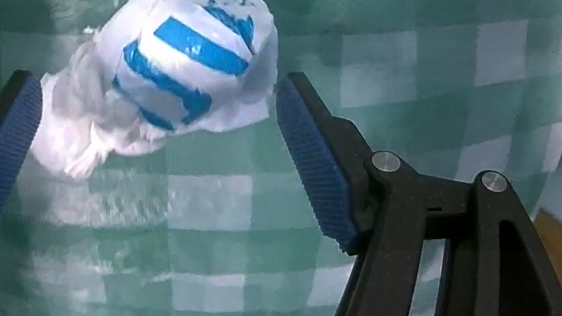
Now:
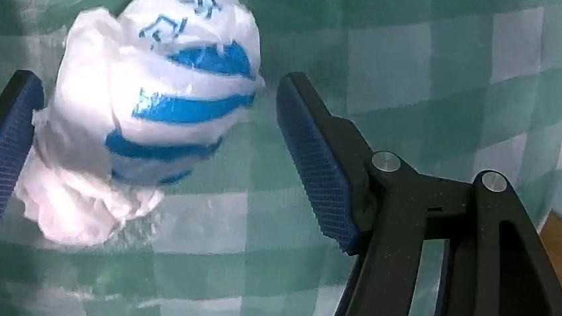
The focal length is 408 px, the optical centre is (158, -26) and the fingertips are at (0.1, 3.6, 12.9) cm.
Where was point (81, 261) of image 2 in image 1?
[103, 235]
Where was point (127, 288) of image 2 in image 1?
[143, 262]
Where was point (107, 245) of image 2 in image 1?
[127, 220]
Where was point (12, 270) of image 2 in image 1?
[40, 244]
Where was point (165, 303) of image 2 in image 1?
[176, 277]
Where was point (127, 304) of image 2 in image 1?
[142, 278]
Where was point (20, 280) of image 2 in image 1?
[47, 254]
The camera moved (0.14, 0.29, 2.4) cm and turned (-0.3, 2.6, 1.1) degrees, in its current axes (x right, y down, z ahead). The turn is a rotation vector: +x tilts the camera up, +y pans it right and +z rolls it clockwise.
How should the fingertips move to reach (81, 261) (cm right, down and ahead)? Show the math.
Same point in image 1: (103, 235)
Lens distortion: too large to triangulate
Estimated depth ≈ 13.7 cm
Right of the camera ≈ -3.2 cm
Down from the camera ≈ 12.0 cm
From the fingertips = (right, down, depth) − fingertips = (-3.2, 12.0, 13.7) − (0.1, 3.6, 12.9) = (-3.3, 8.4, 0.8) cm
Would closing now pinch that exact spot? no
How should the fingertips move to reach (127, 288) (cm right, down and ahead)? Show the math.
Same point in image 1: (143, 262)
Lens distortion: too large to triangulate
Estimated depth ≈ 13.6 cm
Right of the camera ≈ -1.3 cm
Down from the camera ≈ 13.4 cm
From the fingertips = (right, down, depth) − fingertips = (-1.3, 13.4, 13.6) − (0.1, 3.6, 12.9) = (-1.4, 9.8, 0.7) cm
Would closing now pinch that exact spot? no
